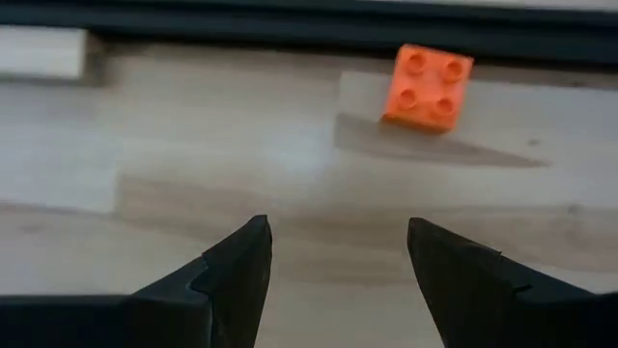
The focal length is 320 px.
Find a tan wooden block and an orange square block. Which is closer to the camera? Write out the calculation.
Tan wooden block: pixel (39, 52), depth ≈ 16.7 cm
Orange square block: pixel (427, 88), depth ≈ 14.2 cm
Comparison: 14.2 < 16.7
Answer: orange square block
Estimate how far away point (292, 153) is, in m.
0.169
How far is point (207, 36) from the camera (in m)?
0.160
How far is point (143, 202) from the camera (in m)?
0.177
